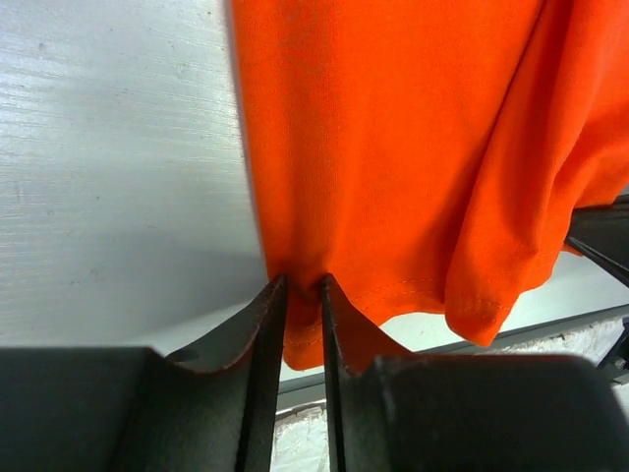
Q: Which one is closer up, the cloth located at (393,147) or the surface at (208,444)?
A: the surface at (208,444)
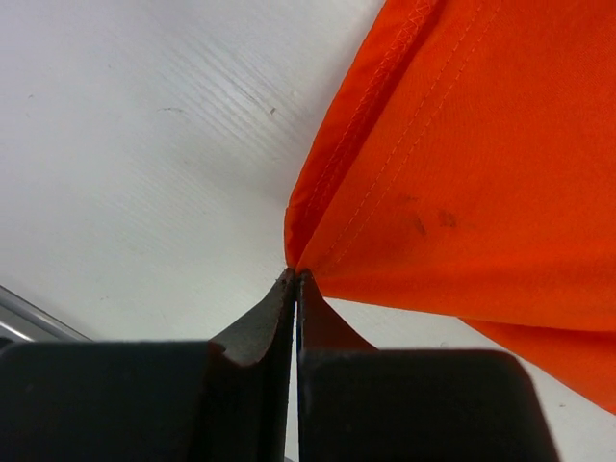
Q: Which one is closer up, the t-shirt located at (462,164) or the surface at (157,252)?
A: the t-shirt located at (462,164)
